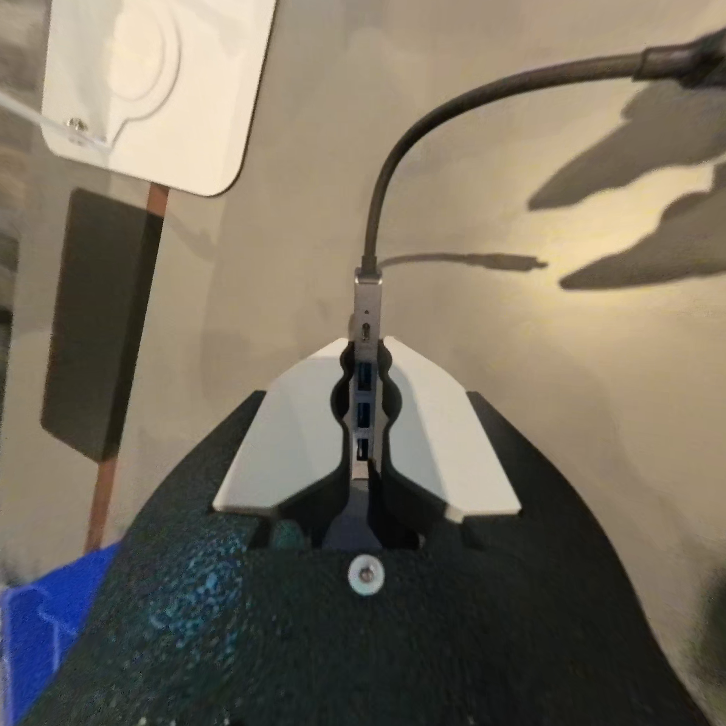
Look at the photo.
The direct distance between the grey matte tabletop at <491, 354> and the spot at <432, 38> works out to 20 cm.
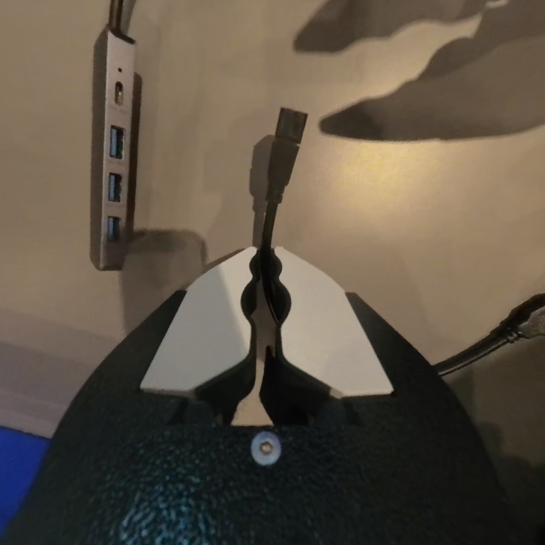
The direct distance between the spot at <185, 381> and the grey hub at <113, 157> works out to 10 cm.
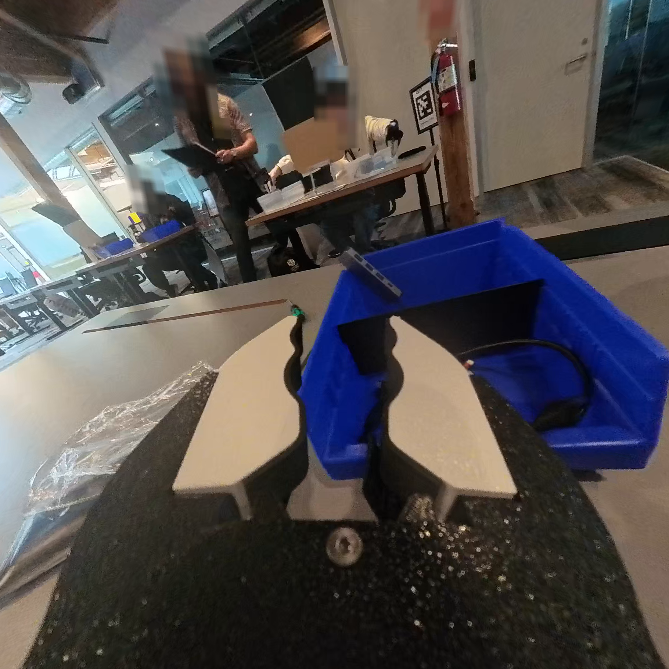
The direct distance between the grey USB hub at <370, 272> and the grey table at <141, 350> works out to 60 cm.
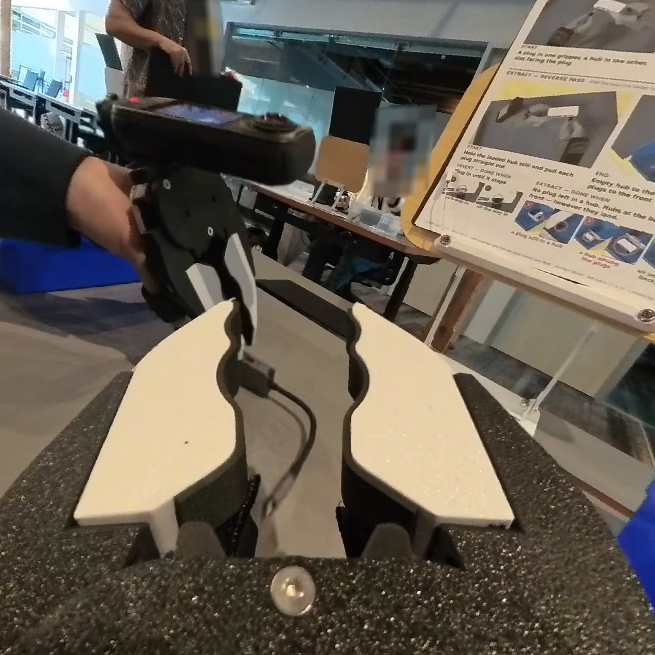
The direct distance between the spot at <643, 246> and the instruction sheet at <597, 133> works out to 13 cm.
